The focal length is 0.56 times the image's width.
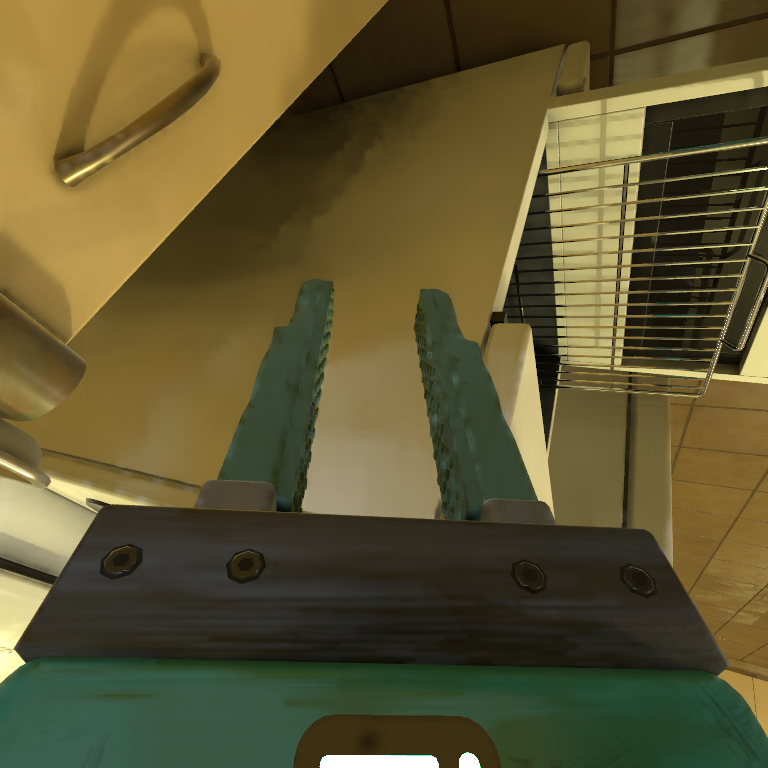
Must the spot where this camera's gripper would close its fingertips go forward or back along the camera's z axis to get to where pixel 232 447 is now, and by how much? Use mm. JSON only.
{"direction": "back", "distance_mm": 79}

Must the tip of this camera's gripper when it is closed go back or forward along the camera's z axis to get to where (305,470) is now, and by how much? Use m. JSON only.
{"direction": "back", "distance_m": 0.071}

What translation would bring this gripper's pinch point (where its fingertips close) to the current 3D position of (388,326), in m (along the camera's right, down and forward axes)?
(0.008, -0.025, 0.256)

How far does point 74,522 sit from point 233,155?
550 millimetres

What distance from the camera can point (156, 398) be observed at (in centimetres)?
47.5

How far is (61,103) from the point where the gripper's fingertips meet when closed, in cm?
17.9

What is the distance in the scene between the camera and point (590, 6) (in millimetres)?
695

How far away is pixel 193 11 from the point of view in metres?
0.260

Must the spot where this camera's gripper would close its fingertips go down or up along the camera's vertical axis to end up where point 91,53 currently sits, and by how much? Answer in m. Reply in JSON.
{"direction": "up", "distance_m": 0.130}

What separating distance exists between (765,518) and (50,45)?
227.9 centimetres

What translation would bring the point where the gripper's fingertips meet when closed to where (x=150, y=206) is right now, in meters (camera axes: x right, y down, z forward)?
(-0.126, -0.069, 0.078)

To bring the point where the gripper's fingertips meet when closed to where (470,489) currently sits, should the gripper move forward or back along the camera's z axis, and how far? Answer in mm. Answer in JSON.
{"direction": "back", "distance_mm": 81}

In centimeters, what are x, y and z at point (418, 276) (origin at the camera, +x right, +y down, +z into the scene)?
(3.6, -11.1, 45.5)

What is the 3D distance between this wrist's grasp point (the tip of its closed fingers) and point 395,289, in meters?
0.297

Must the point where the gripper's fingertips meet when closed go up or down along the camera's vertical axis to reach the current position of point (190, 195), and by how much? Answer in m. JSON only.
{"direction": "up", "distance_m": 0.084}

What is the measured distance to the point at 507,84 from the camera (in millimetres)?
680

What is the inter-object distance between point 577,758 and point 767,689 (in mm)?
4580

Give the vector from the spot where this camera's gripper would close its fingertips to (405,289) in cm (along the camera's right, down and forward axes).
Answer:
(2.5, -6.6, 28.3)

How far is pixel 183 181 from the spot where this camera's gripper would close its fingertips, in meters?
0.175

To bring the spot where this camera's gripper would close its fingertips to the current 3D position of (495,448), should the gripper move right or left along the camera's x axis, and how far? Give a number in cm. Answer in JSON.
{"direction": "right", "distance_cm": 2.7}
